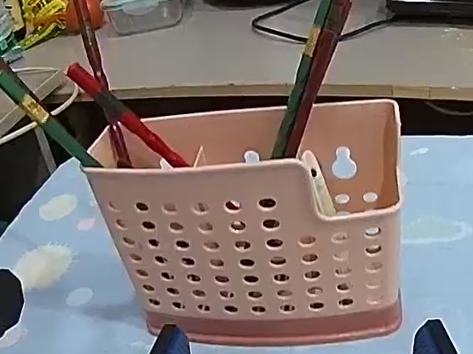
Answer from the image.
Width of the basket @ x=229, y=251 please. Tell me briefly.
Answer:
The true width of the basket @ x=229, y=251 is 17.7 centimetres.
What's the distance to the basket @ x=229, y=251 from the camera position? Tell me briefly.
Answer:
The camera sees the basket @ x=229, y=251 at a depth of 31.1 centimetres.
